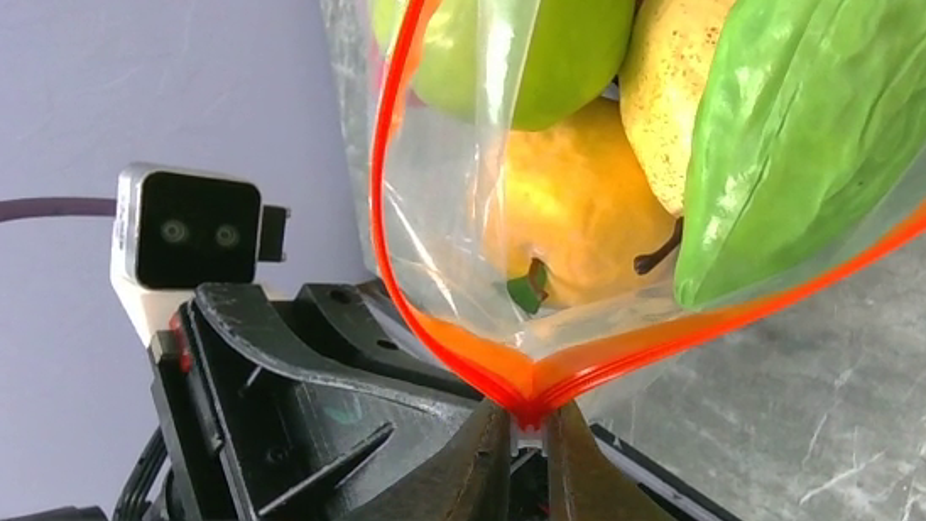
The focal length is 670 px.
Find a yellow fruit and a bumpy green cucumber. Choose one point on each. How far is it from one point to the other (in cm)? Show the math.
Yellow fruit: pixel (688, 0), depth ≈ 17.1 cm
Bumpy green cucumber: pixel (857, 31), depth ≈ 12.4 cm
Difference across the image ≈ 3.6 cm
Depth difference = 17.1 - 12.4 = 4.7 cm
Distance = sqrt(difference across the image^2 + depth difference^2) = sqrt(3.6^2 + 4.7^2) = 5.9 cm
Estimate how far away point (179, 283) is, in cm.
23.4
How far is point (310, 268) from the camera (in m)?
0.622
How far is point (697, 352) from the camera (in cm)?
31.0
